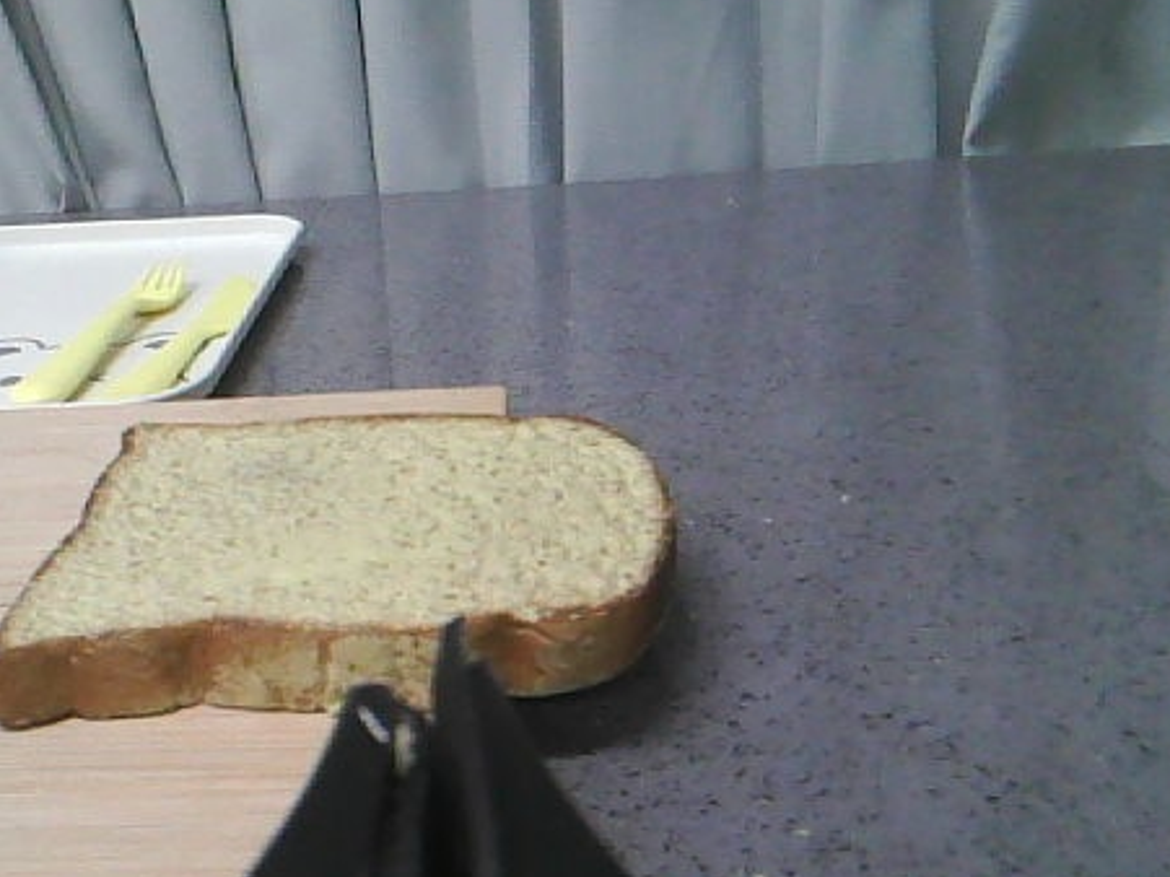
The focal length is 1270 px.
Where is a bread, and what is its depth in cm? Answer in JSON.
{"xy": [250, 561], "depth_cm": 27.9}
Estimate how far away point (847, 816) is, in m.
0.241
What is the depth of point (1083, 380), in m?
0.425
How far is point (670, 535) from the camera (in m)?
0.280
